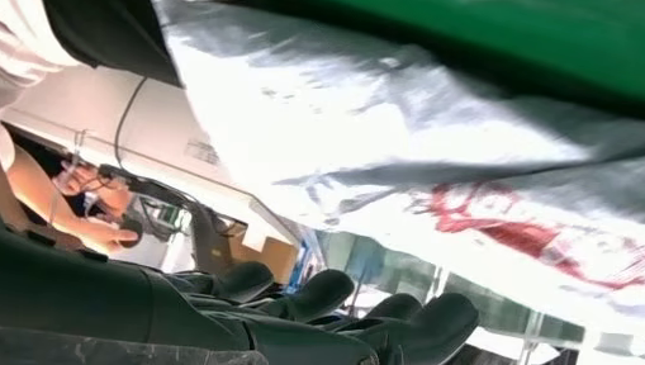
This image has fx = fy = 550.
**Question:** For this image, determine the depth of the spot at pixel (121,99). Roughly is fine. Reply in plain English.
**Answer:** Relative to the camera, the spot at pixel (121,99) sits at a depth of 1.06 m.

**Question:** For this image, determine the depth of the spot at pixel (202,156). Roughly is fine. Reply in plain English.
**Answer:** Relative to the camera, the spot at pixel (202,156) sits at a depth of 1.07 m.

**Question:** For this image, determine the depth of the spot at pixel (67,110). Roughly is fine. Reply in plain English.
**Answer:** Relative to the camera, the spot at pixel (67,110) sits at a depth of 1.05 m.

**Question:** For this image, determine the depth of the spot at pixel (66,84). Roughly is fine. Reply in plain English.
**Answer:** Relative to the camera, the spot at pixel (66,84) sits at a depth of 1.06 m.

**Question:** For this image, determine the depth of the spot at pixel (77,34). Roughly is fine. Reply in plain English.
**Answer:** Relative to the camera, the spot at pixel (77,34) sits at a depth of 0.74 m.

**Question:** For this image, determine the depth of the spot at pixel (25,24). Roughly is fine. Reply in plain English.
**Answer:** Relative to the camera, the spot at pixel (25,24) sits at a depth of 0.72 m.

